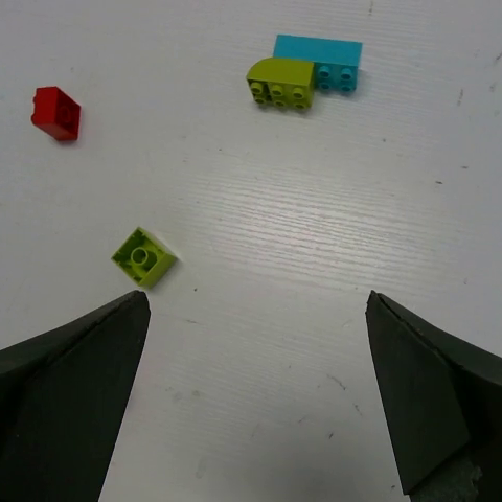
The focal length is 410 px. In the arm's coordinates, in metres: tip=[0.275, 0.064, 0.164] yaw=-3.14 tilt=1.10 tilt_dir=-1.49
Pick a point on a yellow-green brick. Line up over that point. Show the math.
Yellow-green brick: pixel (279, 83)
Spot straight below the gripper: (297, 322)
Gap right in the image ≈ -0.010 m
Gap up in the image ≈ 0.171 m
Image right, in the arm's axes = (cos(yaw), sin(yaw)) = (cos(-3.14), sin(-3.14)) = (-1.000, -0.002)
Image up, in the arm's axes = (-sin(yaw), cos(yaw)) = (0.002, -1.000)
Move = gap right × image right + gap up × image up = -0.010 × (-1.000, -0.002) + 0.171 × (0.002, -1.000) = (0.010, -0.171) m
New position = tip + move = (0.275, 0.064) + (0.010, -0.171) = (0.285, -0.107) m
Length of the move = √(0.010² + (-0.171)²) = 0.171 m
Lined up before moving (within 0.02 m)? 0.171 ≥ 0.02, so no
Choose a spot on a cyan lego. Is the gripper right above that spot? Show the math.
Cyan lego: pixel (335, 58)
Spot straight below the gripper: (297, 322)
Gap right in the image ≈ 0.031 m
Gap up in the image ≈ 0.186 m
Image right, in the arm's axes = (cos(yaw), sin(yaw)) = (cos(-3.14), sin(-3.14)) = (-1.000, -0.002)
Image up, in the arm's axes = (-sin(yaw), cos(yaw)) = (0.002, -1.000)
Move = gap right × image right + gap up × image up = 0.031 × (-1.000, -0.002) + 0.186 × (0.002, -1.000) = (-0.031, -0.186) m
New position = tip + move = (0.275, 0.064) + (-0.031, -0.186) = (0.244, -0.122) m
Length of the move = √((-0.031)² + (-0.186)²) = 0.189 m
Lined up (within 0.02 m)? 0.189 ≥ 0.02, so no
